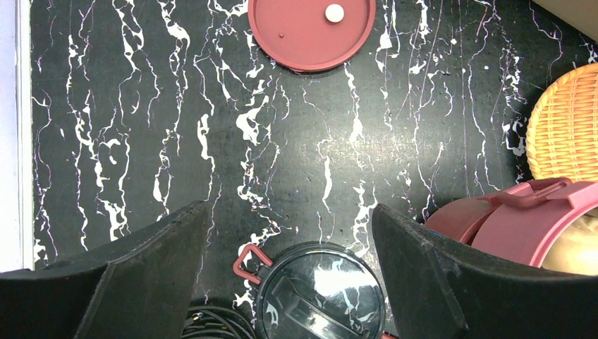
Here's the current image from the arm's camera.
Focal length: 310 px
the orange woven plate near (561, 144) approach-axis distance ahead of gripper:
15.8 centimeters
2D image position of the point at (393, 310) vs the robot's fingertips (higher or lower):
lower
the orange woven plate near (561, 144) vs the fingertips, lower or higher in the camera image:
higher
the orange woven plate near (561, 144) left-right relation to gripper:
right
